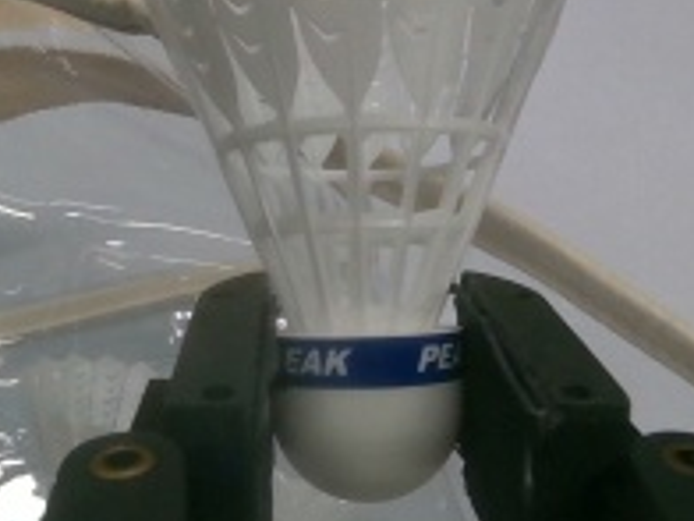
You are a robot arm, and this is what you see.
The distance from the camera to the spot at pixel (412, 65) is 7.9 centimeters.
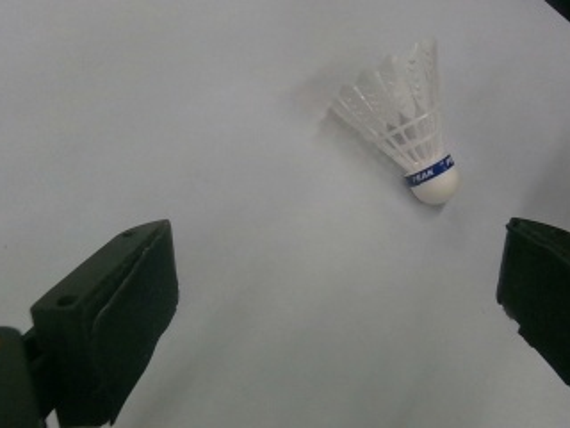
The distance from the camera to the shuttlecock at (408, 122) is 18.6 centimeters.
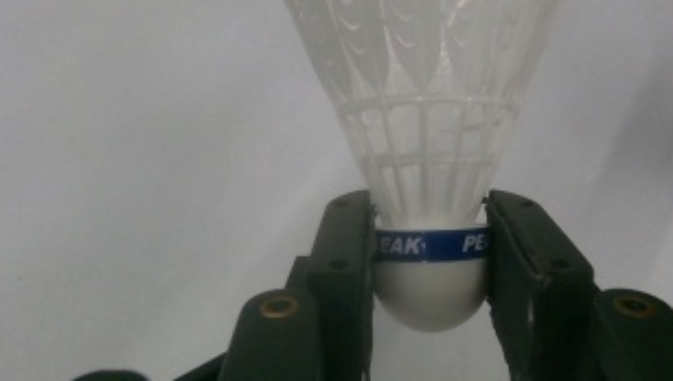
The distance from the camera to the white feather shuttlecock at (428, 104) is 7.3 centimeters.
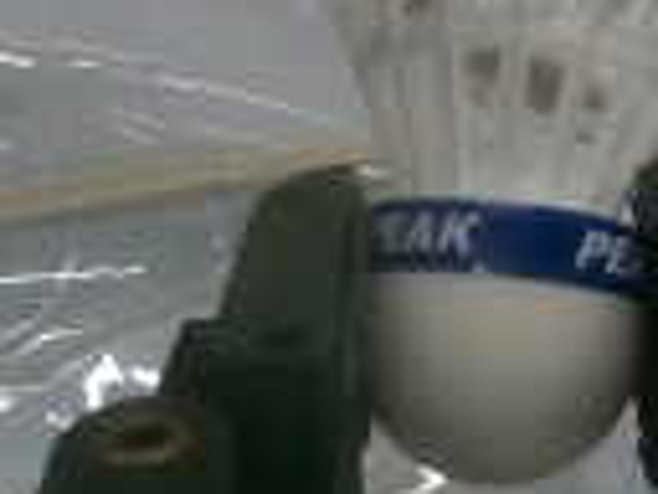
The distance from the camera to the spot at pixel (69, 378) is 31.9 centimeters.
